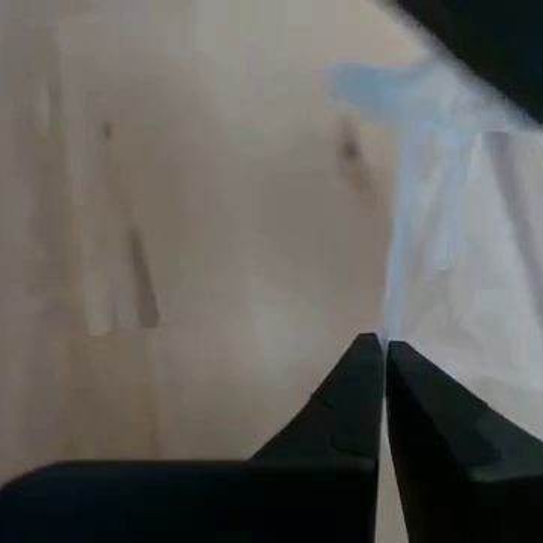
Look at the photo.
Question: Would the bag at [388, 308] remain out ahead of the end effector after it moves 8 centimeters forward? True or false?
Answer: false

